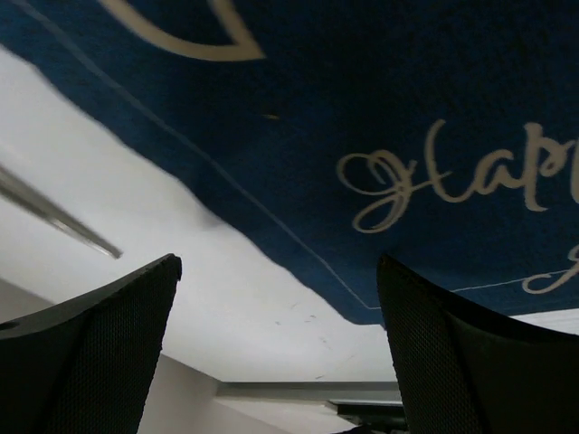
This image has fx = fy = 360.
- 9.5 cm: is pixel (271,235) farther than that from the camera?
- yes
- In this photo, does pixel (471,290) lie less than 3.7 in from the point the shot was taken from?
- no
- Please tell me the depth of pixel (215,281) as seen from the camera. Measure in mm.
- 204 mm
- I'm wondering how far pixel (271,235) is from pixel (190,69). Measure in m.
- 0.076 m
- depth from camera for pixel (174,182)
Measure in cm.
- 14.0 cm
